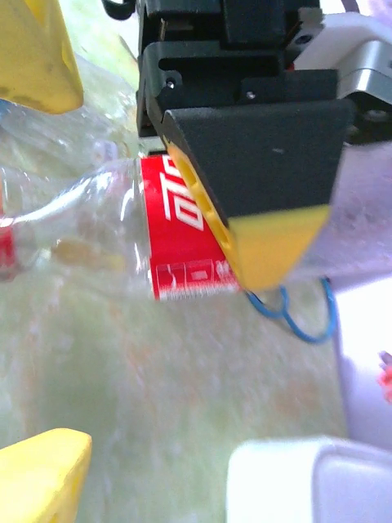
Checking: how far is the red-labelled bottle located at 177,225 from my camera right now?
121 mm
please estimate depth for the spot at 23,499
65 mm
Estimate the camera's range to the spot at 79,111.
390 mm
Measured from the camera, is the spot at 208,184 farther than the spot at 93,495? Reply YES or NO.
NO
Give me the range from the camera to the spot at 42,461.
78 mm
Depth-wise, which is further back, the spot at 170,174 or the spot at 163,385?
the spot at 163,385
